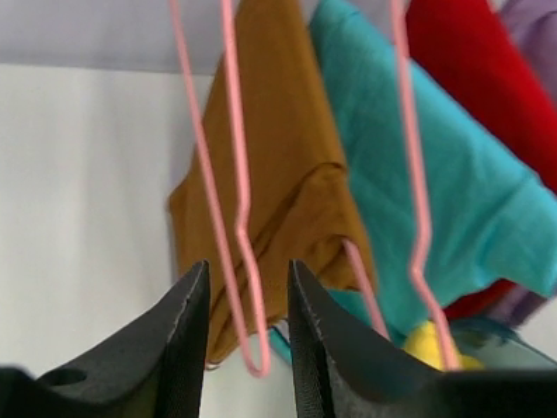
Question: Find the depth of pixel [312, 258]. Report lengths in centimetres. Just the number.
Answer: 32.3

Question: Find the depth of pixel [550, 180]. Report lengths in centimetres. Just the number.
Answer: 40.4

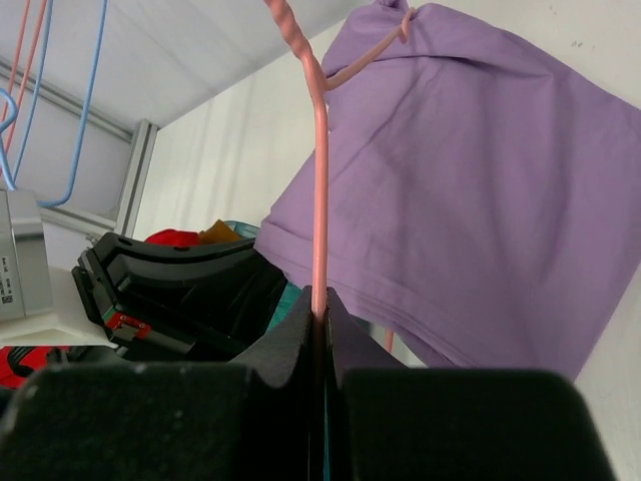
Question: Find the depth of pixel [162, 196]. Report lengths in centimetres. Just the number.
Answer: 82.1

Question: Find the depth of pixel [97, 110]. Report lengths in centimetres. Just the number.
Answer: 91.3

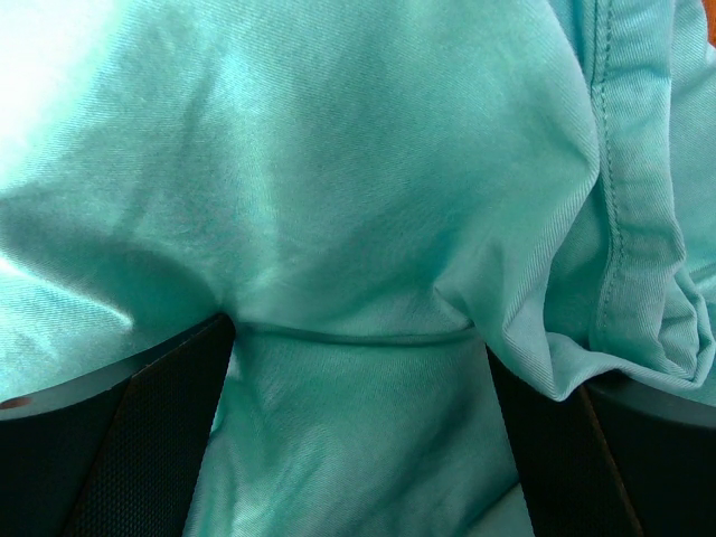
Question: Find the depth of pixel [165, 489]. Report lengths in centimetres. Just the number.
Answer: 10.1

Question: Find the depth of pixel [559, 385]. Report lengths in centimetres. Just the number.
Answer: 9.3

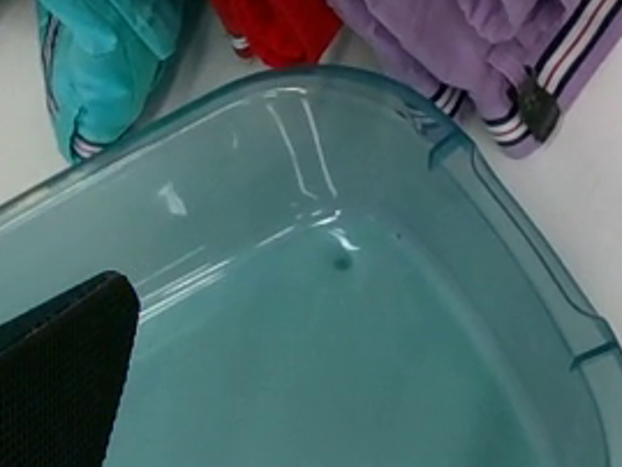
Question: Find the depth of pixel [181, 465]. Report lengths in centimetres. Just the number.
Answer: 40.8

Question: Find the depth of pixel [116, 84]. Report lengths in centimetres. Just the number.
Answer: 42.4

